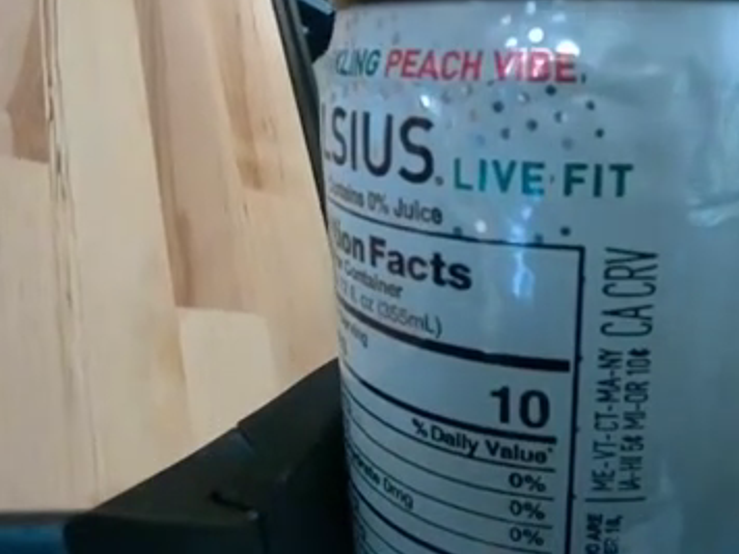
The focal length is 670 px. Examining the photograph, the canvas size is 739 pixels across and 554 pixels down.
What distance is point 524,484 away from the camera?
6.1 cm

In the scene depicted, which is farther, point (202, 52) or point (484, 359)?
point (202, 52)

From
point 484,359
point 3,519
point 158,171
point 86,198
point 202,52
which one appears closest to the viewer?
point 3,519

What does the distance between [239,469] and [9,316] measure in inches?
8.28

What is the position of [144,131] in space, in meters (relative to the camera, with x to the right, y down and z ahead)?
(-0.100, -0.066, 0.325)

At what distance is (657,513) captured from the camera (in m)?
0.060

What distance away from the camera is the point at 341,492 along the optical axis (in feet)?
0.277

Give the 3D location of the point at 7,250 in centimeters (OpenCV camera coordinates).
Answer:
(-12.4, -1.0, 26.0)

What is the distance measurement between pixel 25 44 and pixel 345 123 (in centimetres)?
28.9

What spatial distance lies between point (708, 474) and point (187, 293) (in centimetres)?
26.5

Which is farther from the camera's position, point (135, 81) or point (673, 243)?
point (135, 81)

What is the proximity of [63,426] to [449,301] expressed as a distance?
21.8 centimetres

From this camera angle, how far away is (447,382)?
2.46 inches

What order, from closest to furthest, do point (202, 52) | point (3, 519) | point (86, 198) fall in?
point (3, 519)
point (86, 198)
point (202, 52)

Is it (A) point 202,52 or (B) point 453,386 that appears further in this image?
(A) point 202,52

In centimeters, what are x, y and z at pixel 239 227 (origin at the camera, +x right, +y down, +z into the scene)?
(-6.0, -2.4, 33.9)

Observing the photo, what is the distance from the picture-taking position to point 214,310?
306 millimetres

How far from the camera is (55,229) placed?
0.903ft

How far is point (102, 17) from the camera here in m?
0.340

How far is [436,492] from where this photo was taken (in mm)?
66

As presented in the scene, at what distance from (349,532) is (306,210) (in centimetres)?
29.7

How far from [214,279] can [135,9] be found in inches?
5.90

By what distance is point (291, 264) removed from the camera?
1.147 feet
